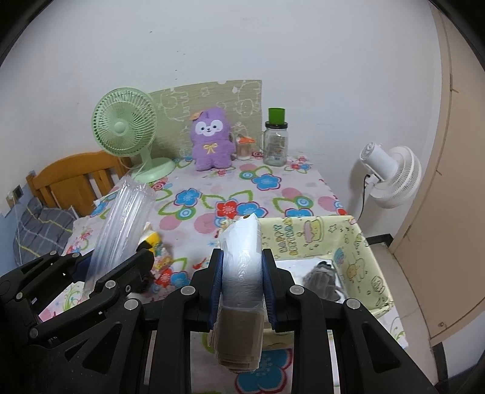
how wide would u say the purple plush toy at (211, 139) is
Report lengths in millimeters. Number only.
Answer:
129
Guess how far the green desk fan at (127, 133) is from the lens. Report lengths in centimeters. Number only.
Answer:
42.0
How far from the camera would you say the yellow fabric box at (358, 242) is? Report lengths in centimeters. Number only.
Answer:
21.6
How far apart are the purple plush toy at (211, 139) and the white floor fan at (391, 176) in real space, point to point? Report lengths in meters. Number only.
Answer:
0.693
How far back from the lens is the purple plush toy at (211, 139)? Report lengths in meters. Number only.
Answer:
0.558
